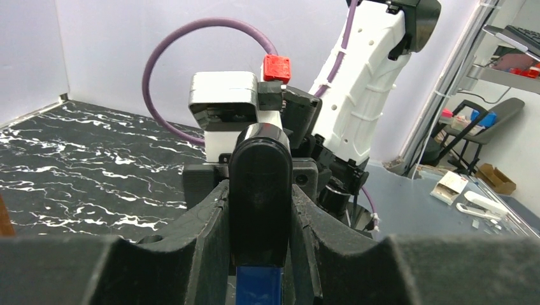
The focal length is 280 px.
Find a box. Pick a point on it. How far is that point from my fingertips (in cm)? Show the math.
Where the fingertips would meet: at (260, 187), depth ≈ 14.9 cm
Box: at (491, 176), depth ≈ 240.2 cm
Ahead = object depth - fingertip depth = 240.2 - 14.9 = 225.3 cm
Right of the fingertips ≈ 200.8 cm
Down from the fingertips ≈ 17.0 cm
Total distance = √(ahead² + right² + down²) = √(225.3² + 200.8² + 17.0²) = 302.3 cm
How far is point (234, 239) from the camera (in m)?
0.131
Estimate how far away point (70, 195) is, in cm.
48.4
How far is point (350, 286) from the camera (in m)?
0.051
